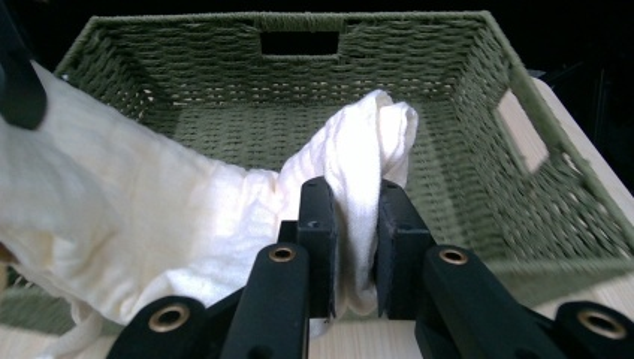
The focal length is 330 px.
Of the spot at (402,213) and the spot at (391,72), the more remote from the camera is the spot at (391,72).
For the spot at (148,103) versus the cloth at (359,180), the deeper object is the spot at (148,103).
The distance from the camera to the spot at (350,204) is 86 millimeters.
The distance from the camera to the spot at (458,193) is 334 millimeters.
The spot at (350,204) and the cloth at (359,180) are 7 millimeters apart.
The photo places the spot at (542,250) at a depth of 250 millimeters.
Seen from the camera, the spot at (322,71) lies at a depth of 366 millimeters.
